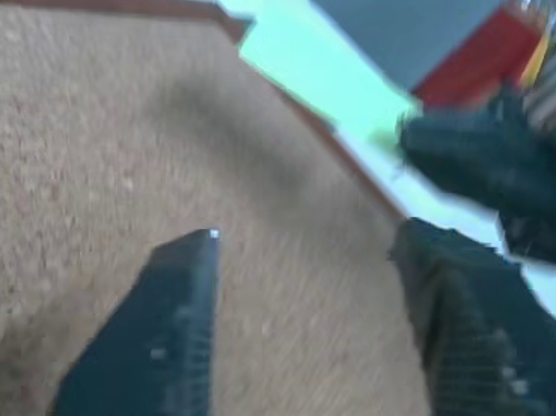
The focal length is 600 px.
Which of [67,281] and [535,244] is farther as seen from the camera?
[535,244]

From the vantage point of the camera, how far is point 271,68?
0.664ft

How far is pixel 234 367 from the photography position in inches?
6.40

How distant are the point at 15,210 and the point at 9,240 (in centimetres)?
1.0

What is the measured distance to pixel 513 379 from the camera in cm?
6.2

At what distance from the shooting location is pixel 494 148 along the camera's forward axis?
0.676 ft

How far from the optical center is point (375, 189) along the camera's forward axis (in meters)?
0.331

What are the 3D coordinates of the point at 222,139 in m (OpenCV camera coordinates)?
(-0.023, -0.028, 0.247)

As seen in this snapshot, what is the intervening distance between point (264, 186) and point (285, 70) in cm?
5.7

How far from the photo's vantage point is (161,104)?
23.0 centimetres

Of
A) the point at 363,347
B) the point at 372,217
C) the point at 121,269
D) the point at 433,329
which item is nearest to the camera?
the point at 433,329

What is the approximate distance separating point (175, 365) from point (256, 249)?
0.147 m

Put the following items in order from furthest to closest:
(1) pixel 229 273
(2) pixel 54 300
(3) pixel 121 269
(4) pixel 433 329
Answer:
(1) pixel 229 273, (3) pixel 121 269, (2) pixel 54 300, (4) pixel 433 329

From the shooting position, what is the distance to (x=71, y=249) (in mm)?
148

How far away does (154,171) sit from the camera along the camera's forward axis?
0.197 meters

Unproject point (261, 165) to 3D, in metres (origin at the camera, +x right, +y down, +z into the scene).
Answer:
(-0.007, -0.018, 0.256)

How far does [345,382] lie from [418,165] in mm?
76

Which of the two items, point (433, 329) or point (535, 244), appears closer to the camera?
point (433, 329)

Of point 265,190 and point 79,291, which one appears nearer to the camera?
point 79,291

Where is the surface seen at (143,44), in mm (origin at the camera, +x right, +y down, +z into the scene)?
(-58, -71, 254)

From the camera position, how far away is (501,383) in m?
0.063

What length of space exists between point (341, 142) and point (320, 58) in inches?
4.95

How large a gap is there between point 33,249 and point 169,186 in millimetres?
64
